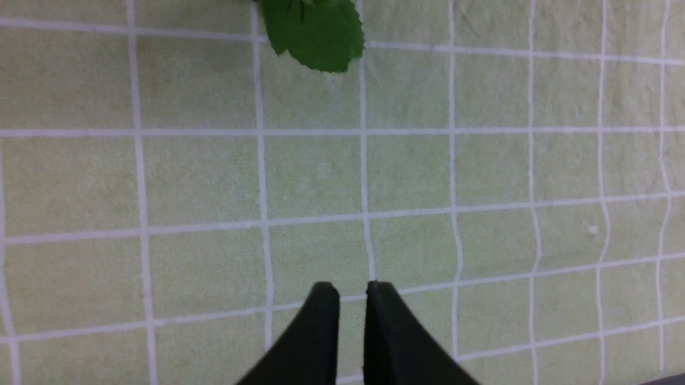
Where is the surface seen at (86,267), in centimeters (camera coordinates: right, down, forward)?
(-10.0, 2.7, 18.9)

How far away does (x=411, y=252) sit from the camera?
0.233 meters

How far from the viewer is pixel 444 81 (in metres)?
0.234

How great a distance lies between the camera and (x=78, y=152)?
0.607 ft

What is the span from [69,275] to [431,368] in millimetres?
162

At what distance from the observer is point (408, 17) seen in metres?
0.226

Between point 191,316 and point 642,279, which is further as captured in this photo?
point 642,279

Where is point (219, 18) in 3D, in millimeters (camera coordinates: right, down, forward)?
(-51, -74, 199)

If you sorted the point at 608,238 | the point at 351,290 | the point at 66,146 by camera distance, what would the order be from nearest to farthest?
the point at 66,146 → the point at 351,290 → the point at 608,238

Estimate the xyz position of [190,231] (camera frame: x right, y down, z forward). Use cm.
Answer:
(-6.4, 1.4, 20.1)

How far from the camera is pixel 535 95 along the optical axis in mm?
252

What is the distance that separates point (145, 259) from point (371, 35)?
13.8 cm

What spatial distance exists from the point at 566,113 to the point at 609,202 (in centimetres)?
5.8

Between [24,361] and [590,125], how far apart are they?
287 millimetres

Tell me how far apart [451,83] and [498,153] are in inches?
1.73

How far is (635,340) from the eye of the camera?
0.284 m

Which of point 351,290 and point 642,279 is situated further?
point 642,279

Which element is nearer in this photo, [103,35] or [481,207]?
[103,35]

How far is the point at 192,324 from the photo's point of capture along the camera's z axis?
20.3 cm

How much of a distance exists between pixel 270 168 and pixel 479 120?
0.108 m

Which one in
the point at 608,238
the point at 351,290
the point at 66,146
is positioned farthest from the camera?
the point at 608,238

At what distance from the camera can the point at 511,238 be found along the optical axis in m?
0.251

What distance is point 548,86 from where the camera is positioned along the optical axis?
10.04 inches
